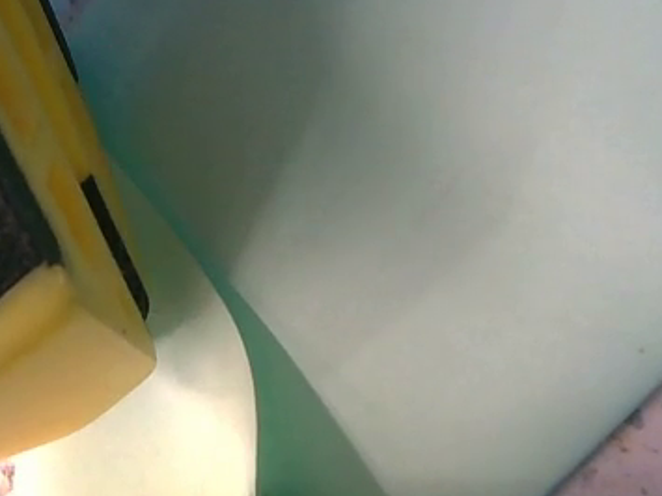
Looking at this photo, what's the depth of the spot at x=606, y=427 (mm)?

83 millimetres

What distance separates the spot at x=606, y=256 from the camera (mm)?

84 millimetres

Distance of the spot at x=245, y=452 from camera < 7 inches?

yes

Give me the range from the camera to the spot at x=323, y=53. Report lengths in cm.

9.8 centimetres

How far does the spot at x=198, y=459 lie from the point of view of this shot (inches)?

3.8 inches

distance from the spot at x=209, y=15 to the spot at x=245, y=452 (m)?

0.062 metres

